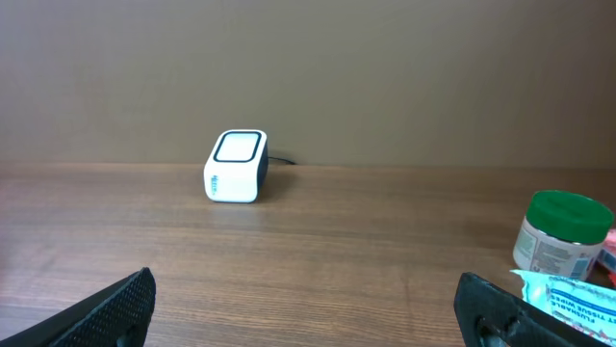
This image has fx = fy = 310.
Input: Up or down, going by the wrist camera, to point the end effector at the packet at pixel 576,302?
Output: down
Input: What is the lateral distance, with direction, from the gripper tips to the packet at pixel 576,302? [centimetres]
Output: right 23.7 cm
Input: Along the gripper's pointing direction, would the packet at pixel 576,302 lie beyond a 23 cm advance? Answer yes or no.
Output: no
